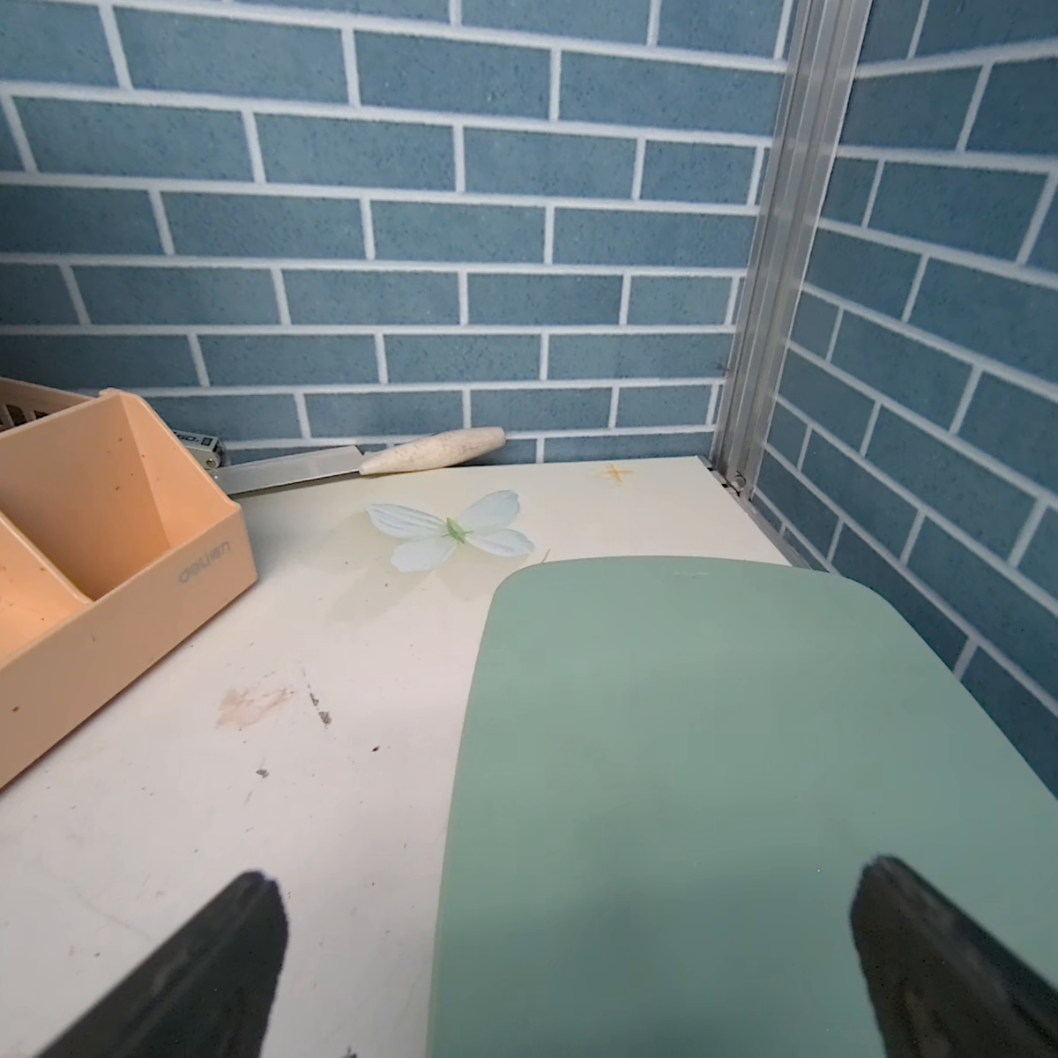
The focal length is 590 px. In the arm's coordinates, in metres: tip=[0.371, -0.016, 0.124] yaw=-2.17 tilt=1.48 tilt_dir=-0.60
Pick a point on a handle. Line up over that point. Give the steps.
Handle: at (442, 450)
Going straight down, the gripper lands: below the picture
Error right in the picture ~ -0.084 m
Error up in the picture ~ 0.368 m
Picture right, in the arm's axes = (cos(yaw), sin(yaw)) = (cos(-2.17), sin(-2.17)) = (-0.564, -0.826)
Picture up, in the arm's axes = (-sin(yaw), cos(yaw)) = (0.826, -0.564)
Move = error right * picture right + error up * picture up = -0.084 * (-0.564, -0.826) + 0.368 * (0.826, -0.564) = (0.351, -0.138) m
Goal = tip + move = (0.371, -0.016) + (0.351, -0.138) = (0.722, -0.154) m
Distance to move = sqrt(0.351**2 + (-0.138)**2) = 0.377 m
Lined up before the move (within 0.02 m)? 0.377 >= 0.02, so no
